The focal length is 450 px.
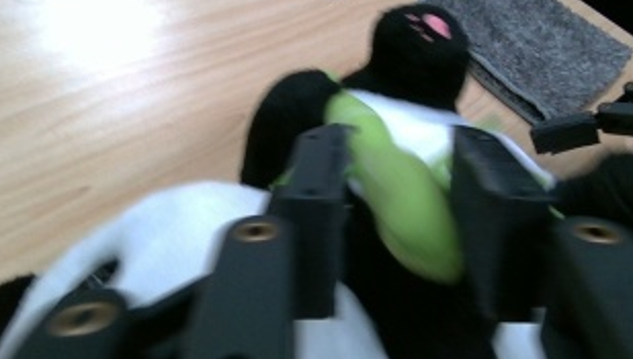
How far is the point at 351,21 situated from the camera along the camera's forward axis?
1.199ft

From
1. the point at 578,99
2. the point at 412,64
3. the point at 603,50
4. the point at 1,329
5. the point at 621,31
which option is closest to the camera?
the point at 1,329

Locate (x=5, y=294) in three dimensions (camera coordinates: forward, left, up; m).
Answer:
(0.153, 0.100, -0.037)

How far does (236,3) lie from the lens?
0.355 meters

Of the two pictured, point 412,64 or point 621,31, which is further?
point 621,31

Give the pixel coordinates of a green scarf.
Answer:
(400, 195)

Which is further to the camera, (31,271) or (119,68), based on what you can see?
(119,68)

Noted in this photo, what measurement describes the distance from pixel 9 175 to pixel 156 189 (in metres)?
0.074

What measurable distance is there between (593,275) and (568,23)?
0.413 meters

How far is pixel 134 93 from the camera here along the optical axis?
28.9cm

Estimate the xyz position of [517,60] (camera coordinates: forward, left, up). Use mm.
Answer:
(347, -165, 97)

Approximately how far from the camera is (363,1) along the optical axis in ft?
1.261

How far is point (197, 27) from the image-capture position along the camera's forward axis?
1.089ft

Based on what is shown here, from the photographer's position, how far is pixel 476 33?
1.155 feet

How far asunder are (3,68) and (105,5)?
0.084 meters

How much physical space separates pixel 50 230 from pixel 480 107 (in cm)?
28.6

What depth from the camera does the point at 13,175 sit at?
0.246m

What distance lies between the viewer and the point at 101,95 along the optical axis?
284mm
